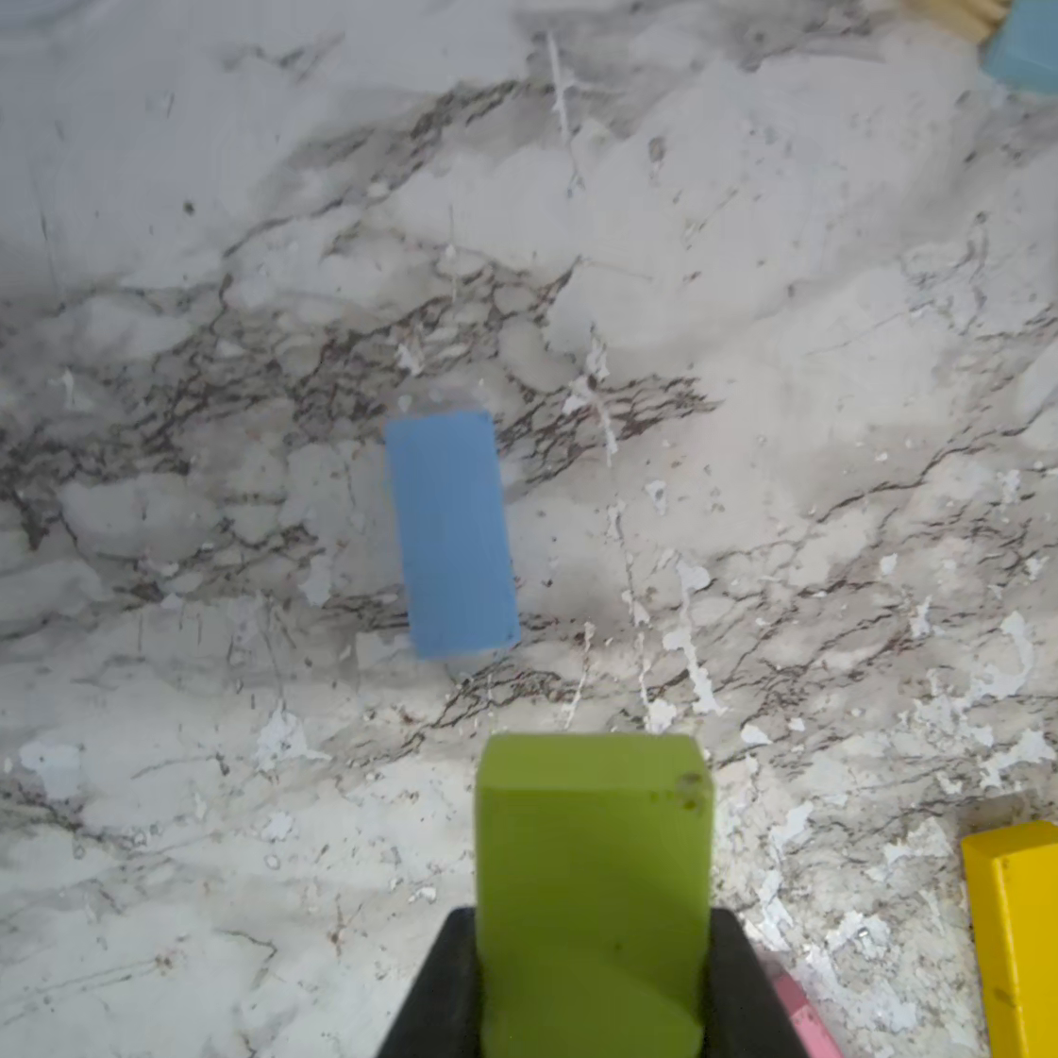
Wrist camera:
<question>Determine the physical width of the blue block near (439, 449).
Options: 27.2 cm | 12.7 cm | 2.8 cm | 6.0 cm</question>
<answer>2.8 cm</answer>
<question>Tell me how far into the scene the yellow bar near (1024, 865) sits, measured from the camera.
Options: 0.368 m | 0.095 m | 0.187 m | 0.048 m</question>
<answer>0.187 m</answer>
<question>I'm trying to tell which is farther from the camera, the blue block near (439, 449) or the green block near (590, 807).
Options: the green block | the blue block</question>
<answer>the blue block</answer>
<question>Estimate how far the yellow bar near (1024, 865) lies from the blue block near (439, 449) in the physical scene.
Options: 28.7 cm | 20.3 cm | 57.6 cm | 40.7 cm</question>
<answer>20.3 cm</answer>
